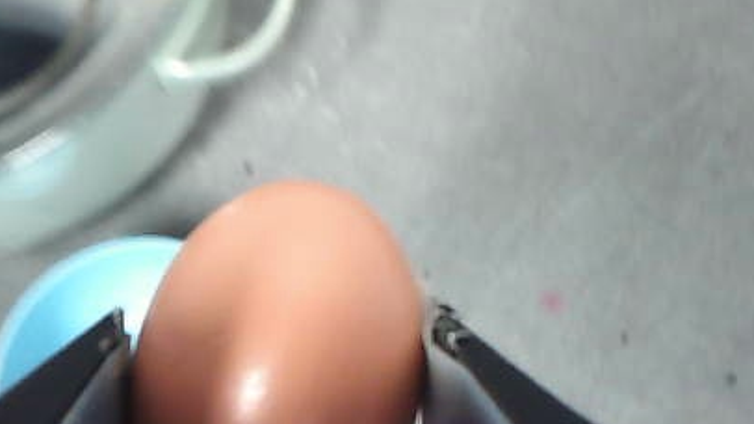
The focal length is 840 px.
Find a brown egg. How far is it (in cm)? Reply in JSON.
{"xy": [281, 356], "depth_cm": 10.7}
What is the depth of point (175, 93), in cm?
30.3
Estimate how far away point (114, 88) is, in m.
0.266
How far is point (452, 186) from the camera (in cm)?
40.1
